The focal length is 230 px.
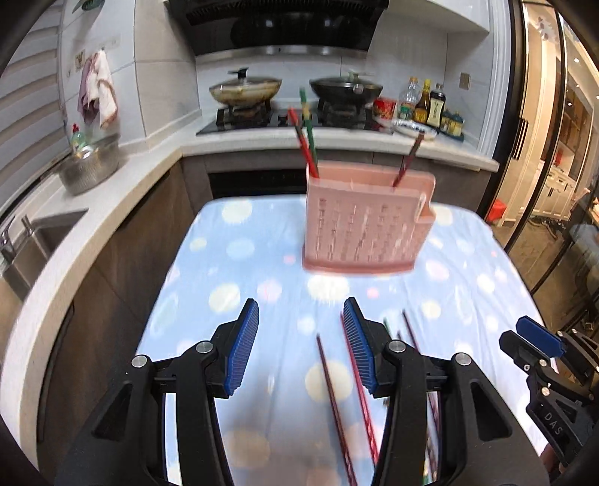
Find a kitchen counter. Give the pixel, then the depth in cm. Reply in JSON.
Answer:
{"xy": [124, 187], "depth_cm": 45.3}

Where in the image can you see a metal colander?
[90, 165]

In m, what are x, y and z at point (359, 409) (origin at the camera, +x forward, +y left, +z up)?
(0.196, -0.064, -0.181)

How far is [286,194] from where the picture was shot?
85.0cm

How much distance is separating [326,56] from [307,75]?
159 mm

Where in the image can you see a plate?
(416,128)

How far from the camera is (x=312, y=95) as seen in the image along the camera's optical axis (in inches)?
42.33

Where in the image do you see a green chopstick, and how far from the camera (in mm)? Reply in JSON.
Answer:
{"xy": [310, 139], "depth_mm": 269}

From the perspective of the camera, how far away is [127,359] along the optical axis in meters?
0.392

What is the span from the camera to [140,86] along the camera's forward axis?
0.518m

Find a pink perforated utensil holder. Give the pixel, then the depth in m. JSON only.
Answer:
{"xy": [365, 224], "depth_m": 0.284}

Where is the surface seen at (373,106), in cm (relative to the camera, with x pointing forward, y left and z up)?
(101.7, -38.8, 71.6)

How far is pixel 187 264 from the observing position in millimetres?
345

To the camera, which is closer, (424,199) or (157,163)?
(424,199)

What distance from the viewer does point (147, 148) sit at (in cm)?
65.6

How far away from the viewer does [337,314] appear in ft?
0.953

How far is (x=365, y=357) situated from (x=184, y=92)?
4.116ft

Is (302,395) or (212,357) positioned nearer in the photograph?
(212,357)

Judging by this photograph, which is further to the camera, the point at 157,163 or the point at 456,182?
the point at 456,182

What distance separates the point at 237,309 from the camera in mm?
291

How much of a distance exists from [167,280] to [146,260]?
0.304 m

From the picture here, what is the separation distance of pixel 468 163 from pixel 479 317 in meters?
0.758

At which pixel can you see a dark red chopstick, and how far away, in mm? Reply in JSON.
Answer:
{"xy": [408, 158], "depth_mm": 282}
